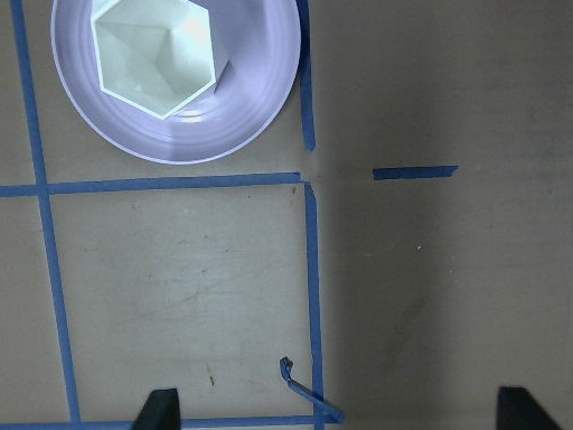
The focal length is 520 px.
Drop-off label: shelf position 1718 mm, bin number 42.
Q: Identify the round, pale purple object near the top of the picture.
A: It is a lavender plate or shallow dish.
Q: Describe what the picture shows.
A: A pale hexagonal container sits on a round lavender plate on a brownish surface marked with strips of blue tape, with dark gripper tips at the bottom edge.
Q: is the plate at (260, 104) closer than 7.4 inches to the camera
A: No.
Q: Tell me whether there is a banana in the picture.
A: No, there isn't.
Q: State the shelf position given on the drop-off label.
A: The shelf position is 1718 mm.
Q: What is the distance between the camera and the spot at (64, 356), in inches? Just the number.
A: 20.1
